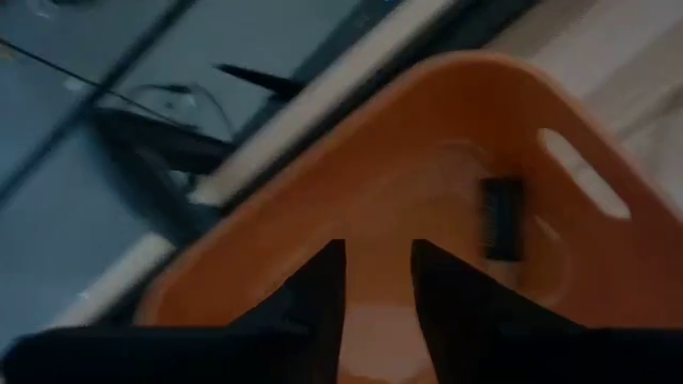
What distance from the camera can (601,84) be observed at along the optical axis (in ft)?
0.448

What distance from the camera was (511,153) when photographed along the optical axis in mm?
128

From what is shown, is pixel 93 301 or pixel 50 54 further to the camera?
pixel 50 54

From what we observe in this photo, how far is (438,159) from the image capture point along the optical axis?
0.480ft

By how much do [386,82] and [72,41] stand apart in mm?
1567

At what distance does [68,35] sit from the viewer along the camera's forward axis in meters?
1.247

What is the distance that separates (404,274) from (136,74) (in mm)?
1312

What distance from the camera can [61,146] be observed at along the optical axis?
1.229m

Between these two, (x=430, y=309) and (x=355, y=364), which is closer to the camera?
(x=430, y=309)

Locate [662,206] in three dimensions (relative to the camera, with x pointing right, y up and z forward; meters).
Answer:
(0.075, -0.003, 0.080)

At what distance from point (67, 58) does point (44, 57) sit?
11.8 cm

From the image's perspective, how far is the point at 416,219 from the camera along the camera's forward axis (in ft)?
0.487

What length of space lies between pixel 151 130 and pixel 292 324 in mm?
157

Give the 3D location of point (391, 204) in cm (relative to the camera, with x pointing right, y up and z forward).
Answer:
(2.1, -0.4, 15.1)

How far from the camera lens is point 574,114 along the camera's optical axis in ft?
0.283

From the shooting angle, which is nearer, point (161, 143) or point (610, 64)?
point (610, 64)

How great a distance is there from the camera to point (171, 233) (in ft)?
0.439

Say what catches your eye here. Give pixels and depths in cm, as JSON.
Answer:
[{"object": "dark battery", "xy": [502, 218], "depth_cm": 13.2}, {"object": "orange bin", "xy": [448, 139], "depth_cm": 14.2}]
